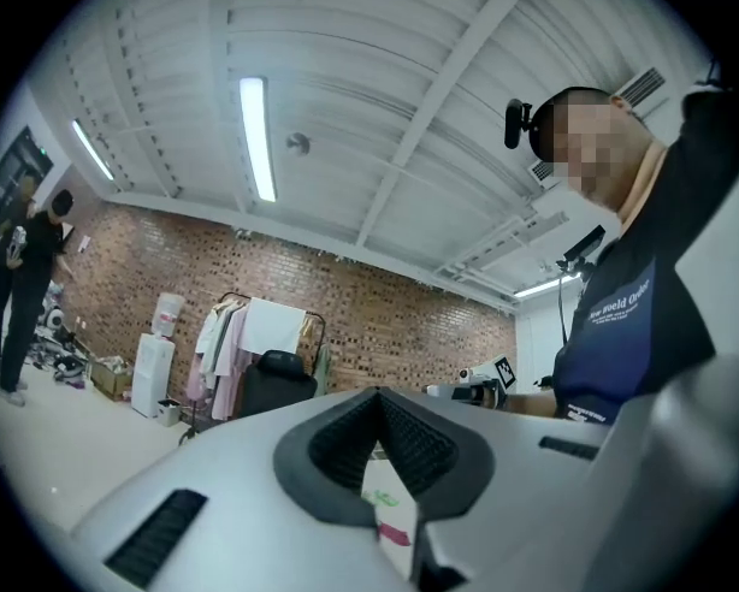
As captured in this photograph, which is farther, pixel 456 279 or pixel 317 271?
pixel 456 279

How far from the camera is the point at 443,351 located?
2.472m

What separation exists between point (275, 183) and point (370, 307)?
5.727ft

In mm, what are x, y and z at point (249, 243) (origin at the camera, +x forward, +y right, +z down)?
(2073, -1545, -672)

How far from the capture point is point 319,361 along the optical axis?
1597mm

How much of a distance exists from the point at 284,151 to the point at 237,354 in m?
2.035

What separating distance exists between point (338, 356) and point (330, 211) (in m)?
1.852

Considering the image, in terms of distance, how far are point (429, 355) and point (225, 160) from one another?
3.394 m

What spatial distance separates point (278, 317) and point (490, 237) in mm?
2312

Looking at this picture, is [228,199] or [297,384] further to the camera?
[228,199]

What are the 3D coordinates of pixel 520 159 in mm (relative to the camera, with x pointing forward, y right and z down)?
(1074, 1310, -1200)

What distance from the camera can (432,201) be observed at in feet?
5.982

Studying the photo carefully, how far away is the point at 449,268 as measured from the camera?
247.8 cm

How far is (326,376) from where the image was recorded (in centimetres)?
163.2

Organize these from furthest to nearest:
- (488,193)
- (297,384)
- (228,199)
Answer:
(228,199) > (488,193) > (297,384)

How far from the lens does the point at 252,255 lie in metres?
2.046

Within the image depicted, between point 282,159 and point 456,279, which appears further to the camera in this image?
point 456,279

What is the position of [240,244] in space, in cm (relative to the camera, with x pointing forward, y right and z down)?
(203.0, -166.6, -65.5)

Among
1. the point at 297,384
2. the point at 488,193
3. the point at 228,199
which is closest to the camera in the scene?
the point at 297,384

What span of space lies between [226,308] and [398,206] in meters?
2.039

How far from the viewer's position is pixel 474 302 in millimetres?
2953

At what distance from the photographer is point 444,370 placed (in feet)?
7.861

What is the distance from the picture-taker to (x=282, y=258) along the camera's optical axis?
216.1 centimetres
